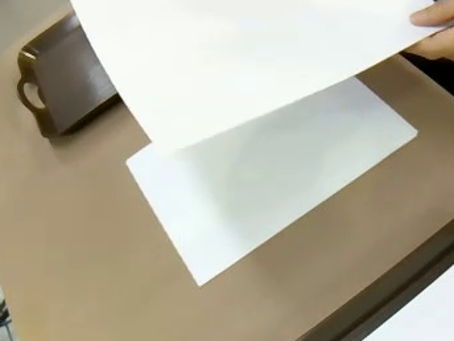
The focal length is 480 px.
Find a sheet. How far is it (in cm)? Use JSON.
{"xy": [222, 194], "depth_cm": 53.7}
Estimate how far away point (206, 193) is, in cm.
54.2
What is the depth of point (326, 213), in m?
0.501
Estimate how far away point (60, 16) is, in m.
0.786
